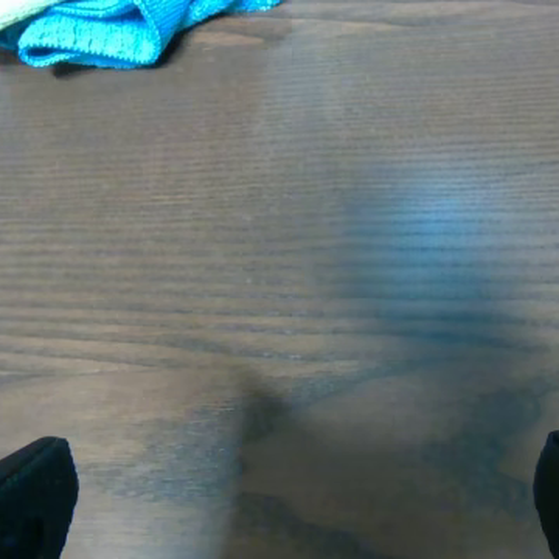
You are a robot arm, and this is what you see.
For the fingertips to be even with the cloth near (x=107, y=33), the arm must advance 21.3 cm.
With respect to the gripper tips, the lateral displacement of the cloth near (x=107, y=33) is 9.6 cm left.
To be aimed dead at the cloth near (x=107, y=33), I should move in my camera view up.
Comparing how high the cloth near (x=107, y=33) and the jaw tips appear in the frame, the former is higher.
